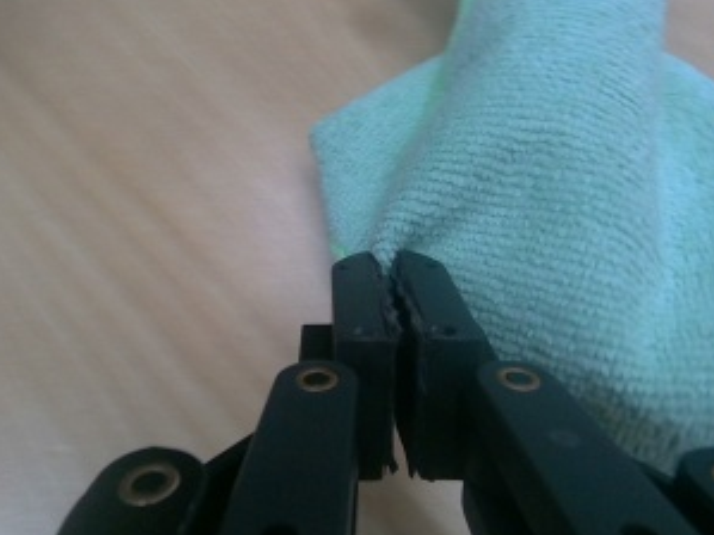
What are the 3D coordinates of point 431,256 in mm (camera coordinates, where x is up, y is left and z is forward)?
(2, -16, 112)

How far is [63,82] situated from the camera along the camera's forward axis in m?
0.18

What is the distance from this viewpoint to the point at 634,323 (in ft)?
0.32

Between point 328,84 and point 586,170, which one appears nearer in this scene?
point 586,170

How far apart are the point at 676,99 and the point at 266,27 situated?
0.14 meters

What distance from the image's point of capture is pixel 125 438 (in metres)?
0.13

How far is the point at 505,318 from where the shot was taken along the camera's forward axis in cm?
10.1

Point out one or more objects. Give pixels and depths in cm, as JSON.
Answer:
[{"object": "cloth", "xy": [576, 206], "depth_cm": 10.3}]

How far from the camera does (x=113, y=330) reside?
141 mm

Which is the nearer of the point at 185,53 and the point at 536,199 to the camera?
the point at 536,199

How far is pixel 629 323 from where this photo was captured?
9.8 cm

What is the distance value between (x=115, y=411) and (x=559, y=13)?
0.15m

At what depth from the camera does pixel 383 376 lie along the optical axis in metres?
0.08

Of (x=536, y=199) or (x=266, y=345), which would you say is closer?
(x=536, y=199)

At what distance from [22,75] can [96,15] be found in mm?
38

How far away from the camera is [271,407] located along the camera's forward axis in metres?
0.07

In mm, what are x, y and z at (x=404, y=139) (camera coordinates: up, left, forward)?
(35, -13, 144)
